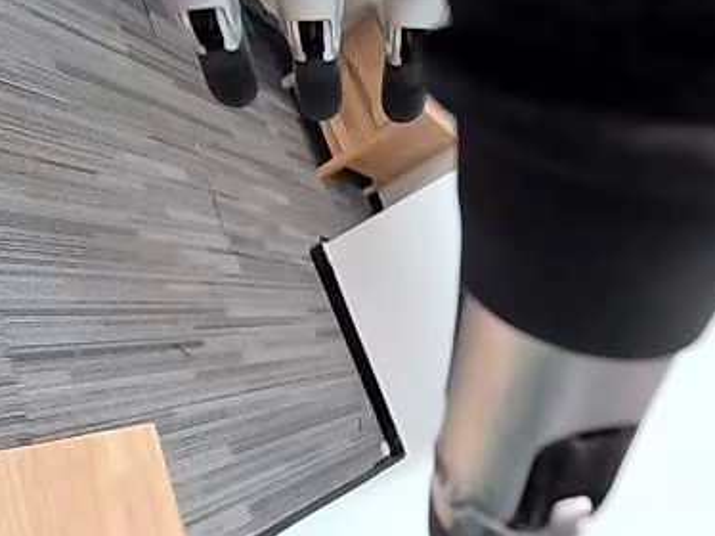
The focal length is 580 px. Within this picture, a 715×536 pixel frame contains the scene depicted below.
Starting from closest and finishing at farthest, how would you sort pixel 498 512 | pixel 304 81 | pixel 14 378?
pixel 498 512 < pixel 304 81 < pixel 14 378

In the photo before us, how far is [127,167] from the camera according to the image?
1249 mm

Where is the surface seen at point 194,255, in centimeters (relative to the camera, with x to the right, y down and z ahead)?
(-36.7, -2.9, 129.4)

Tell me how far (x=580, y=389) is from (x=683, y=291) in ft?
0.063

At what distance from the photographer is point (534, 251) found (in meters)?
0.068

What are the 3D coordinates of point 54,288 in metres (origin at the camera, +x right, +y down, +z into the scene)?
(-0.490, 0.031, 0.945)

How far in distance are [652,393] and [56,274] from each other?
103.1 centimetres

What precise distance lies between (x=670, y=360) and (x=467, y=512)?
0.043 m

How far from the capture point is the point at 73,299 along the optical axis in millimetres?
964

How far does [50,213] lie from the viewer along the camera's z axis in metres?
1.010

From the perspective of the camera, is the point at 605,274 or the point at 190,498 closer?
the point at 605,274

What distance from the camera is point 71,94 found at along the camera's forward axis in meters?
1.205

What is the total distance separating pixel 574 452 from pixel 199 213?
1.381 m

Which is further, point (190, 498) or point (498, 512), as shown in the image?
point (190, 498)

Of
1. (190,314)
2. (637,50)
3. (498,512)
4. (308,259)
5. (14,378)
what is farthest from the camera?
(308,259)

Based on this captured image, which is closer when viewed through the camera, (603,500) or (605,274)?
(605,274)

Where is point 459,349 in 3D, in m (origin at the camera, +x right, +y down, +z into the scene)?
(0.015, 0.012, 0.084)

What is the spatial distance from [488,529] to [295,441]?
123.1cm

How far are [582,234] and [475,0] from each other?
0.028m

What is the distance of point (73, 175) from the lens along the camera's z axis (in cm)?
110.0

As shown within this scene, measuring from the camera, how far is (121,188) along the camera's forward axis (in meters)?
1.196

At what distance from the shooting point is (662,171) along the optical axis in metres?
0.052

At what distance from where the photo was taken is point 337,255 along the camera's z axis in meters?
1.624
